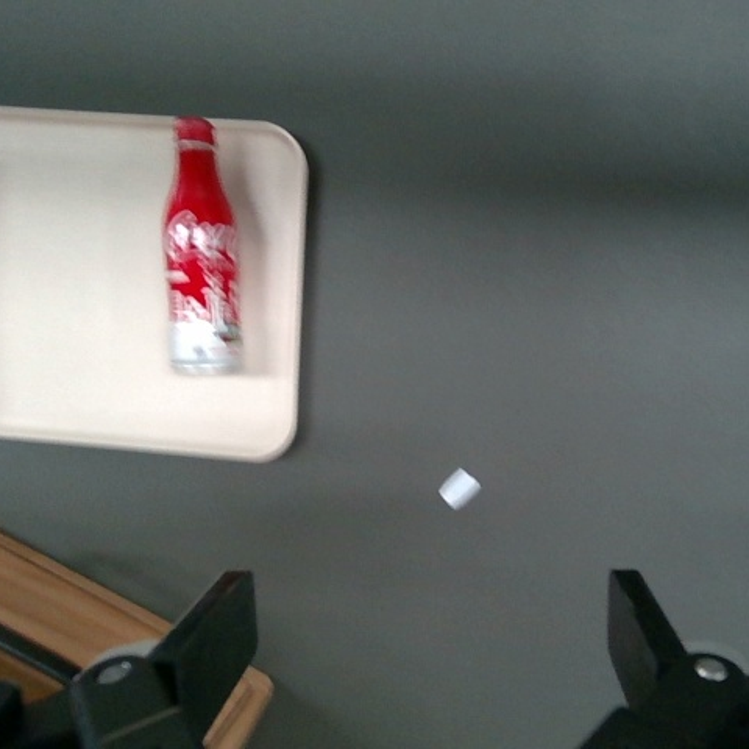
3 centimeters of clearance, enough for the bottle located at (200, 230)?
No.
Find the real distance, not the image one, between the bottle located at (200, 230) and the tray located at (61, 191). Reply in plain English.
Going straight from the bottle located at (200, 230) to the tray located at (61, 191) covers 14.6 centimeters.
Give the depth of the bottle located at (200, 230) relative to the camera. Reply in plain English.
From the viewpoint of this photo, the bottle located at (200, 230) is 44.5 centimeters away.
